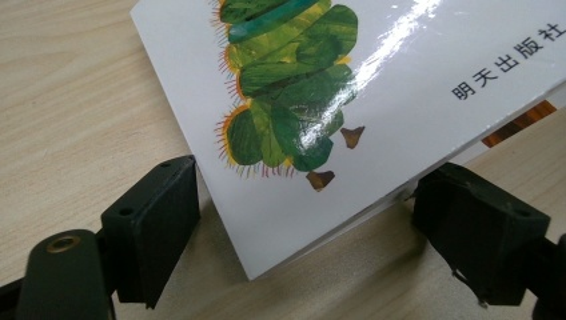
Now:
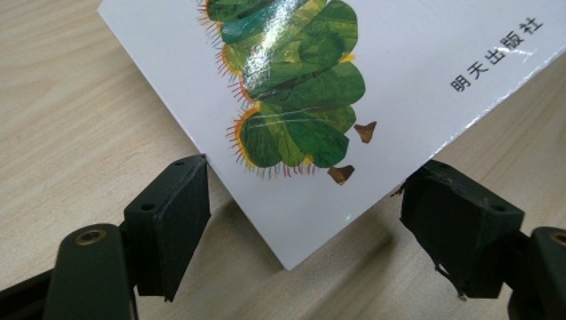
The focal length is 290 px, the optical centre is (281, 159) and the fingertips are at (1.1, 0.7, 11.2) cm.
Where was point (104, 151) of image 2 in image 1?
[107, 126]
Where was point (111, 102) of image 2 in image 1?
[124, 79]
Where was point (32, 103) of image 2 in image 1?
[54, 72]
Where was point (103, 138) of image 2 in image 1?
[109, 113]
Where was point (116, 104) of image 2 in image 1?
[128, 82]
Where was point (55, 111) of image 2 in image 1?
[72, 82]
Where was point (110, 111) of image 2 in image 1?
[121, 88]
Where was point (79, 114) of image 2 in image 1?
[92, 87]
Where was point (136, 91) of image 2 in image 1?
[149, 72]
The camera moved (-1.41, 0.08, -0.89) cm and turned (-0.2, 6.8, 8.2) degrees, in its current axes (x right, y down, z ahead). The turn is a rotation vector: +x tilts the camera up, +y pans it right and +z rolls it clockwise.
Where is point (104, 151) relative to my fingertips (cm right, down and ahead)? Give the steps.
Match in image 1: (107, 126)
Lens distortion: small
Corrected for the turn = (107, 126) rotated by (0.2, -6.8, -8.2) degrees = (53, 152)
Shift in x = 53 - 104 = -51 px
Pixels from centre = 53 - 281 = -228 px
Depth = (focal length · move right - pixels from centre · move ahead) / shift = (290 · (-1.41) - (-228) · (-0.89)) / (-51) = (-408.9 - 202.92) / (-51) = -611.82 / (-51) = 12.0 cm
Right of the camera = (x - centre x) · depth / focal length = (104 - 281) · 12.0 / 290 = -7.3 cm
Down from the camera = (y - centre y) · depth / focal length = (151 - 159) · 12.0 / 290 = -0.3 cm
Offset = (right, down, depth) - fingertips = (-7.3, -0.3, 12.0) - (1.1, 0.7, 11.2) = (-8.4, -1.0, 0.8) cm
Is that point where the fingertips would close? no
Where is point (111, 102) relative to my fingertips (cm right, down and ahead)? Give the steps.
Match in image 1: (124, 79)
Lens distortion: small
Corrected for the turn = (124, 79) rotated by (0.2, -6.8, -8.2) degrees = (65, 99)
Shift in x = 65 - 111 = -46 px
Pixels from centre = 65 - 281 = -216 px
Depth = (focal length · move right - pixels from centre · move ahead) / shift = (290 · (-1.41) - (-216) · (-0.89)) / (-46) = (-408.9 - 192.24) / (-46) = -601.14 / (-46) = 13.1 cm
Right of the camera = (x - centre x) · depth / focal length = (111 - 281) · 13.1 / 290 = -7.7 cm
Down from the camera = (y - centre y) · depth / focal length = (102 - 159) · 13.1 / 290 = -2.6 cm
Offset = (right, down, depth) - fingertips = (-7.7, -2.6, 13.1) - (1.1, 0.7, 11.2) = (-8.8, -3.3, 1.9) cm
Is that point where the fingertips would close? no
